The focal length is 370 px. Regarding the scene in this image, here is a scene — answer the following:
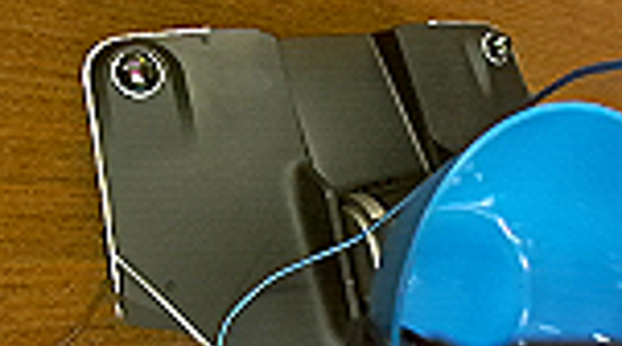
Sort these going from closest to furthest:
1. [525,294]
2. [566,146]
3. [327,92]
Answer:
[566,146], [525,294], [327,92]

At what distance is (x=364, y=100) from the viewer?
1.818 ft

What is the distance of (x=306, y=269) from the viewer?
0.43m

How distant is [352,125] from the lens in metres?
0.53

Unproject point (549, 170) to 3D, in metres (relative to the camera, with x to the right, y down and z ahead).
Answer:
(0.114, -0.001, 0.177)

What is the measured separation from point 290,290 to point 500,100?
17.39 inches

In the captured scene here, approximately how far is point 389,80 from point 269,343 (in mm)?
407

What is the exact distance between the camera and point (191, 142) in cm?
42.8

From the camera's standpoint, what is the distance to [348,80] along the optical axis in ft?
1.84

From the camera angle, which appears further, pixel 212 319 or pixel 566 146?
pixel 212 319

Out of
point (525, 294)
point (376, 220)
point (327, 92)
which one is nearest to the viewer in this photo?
point (525, 294)

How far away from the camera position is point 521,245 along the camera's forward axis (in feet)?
0.67

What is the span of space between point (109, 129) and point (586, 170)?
420mm

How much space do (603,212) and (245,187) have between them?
33.0cm

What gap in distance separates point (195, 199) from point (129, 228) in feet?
0.23

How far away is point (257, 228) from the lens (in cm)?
41.8

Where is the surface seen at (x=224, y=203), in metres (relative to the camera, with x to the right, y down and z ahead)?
(-0.097, 0.035, 0.418)

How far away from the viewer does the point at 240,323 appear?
1.368 ft

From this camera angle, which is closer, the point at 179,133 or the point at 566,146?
the point at 566,146

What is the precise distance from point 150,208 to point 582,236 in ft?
1.23

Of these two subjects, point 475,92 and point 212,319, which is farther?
point 475,92

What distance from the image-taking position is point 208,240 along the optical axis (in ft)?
1.32

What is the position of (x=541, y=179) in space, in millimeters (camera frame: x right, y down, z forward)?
(113, 3, 182)
